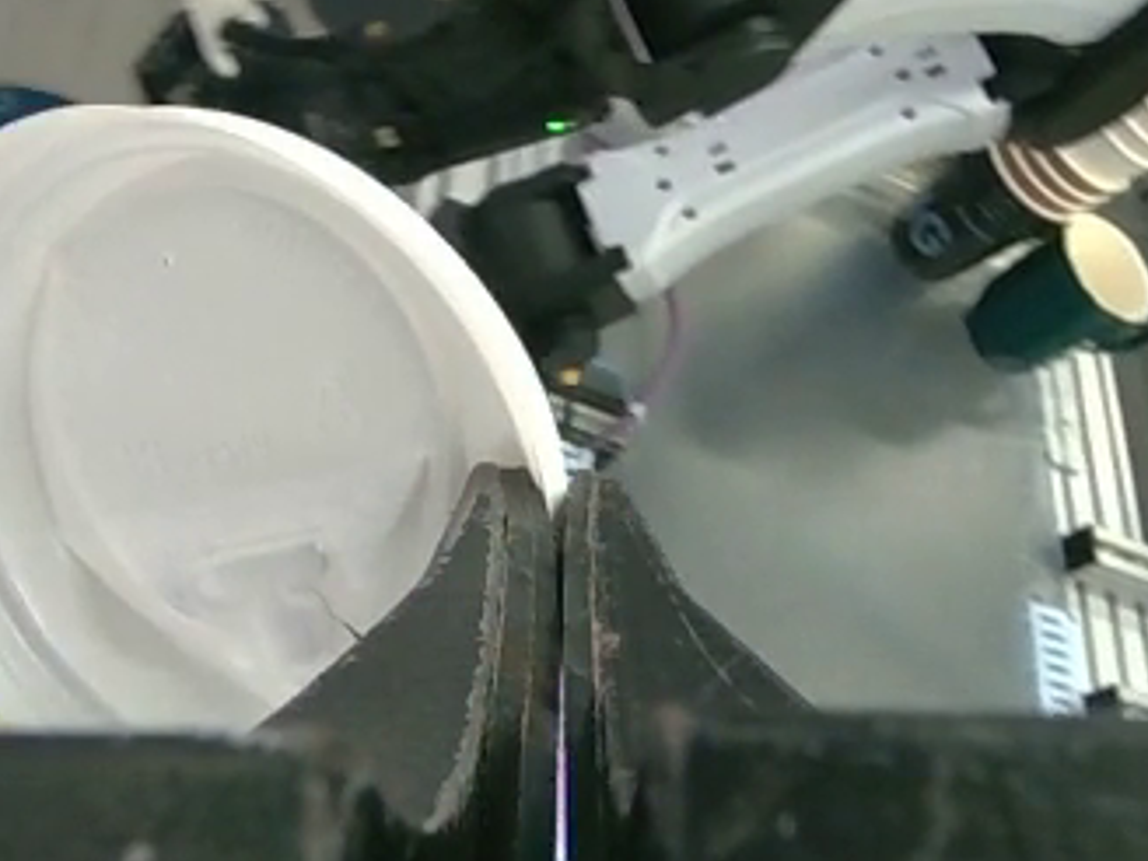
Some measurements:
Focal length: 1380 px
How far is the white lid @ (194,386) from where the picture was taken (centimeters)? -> About 16.6 centimetres.
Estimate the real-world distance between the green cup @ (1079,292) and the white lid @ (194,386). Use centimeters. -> 82.2 centimetres
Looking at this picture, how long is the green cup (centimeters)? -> It's about 12.0 centimetres long.
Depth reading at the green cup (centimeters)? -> The camera is 89.9 centimetres from the green cup.
